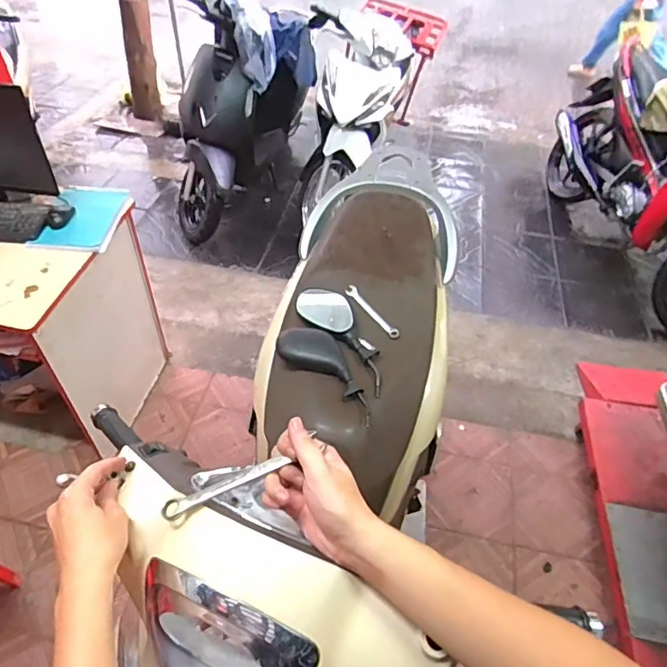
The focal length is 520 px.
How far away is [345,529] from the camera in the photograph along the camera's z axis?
1.444 ft

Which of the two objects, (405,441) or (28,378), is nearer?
(405,441)

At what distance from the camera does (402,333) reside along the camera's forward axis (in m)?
1.064

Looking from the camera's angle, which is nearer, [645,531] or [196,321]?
[645,531]

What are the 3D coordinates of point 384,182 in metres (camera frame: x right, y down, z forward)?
(0.120, -0.370, 1.302)

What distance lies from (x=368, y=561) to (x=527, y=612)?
129 mm

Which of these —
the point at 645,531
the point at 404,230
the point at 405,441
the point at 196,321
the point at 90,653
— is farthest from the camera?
the point at 196,321

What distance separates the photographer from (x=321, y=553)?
0.463 m

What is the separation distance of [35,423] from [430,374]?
143.5 centimetres

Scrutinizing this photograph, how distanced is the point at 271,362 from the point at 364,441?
281 mm

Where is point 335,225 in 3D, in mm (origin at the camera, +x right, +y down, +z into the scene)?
(0, -246, 1207)

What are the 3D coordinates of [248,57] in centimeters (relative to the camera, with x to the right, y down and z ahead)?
(-38.4, -120.6, 229.2)

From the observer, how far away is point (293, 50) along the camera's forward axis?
8.317 feet

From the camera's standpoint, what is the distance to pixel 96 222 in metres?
1.402

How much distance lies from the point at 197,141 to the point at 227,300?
0.780m

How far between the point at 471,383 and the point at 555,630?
1.672m

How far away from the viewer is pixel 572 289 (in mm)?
2664

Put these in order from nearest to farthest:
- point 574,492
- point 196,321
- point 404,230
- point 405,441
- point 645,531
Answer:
point 405,441
point 404,230
point 645,531
point 574,492
point 196,321

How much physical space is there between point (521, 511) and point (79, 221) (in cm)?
162.4

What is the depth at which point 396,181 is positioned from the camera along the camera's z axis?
1.298m

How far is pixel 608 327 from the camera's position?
2.581 metres

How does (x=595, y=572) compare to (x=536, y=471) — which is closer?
(x=595, y=572)

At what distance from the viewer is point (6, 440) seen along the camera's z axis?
67.88 inches
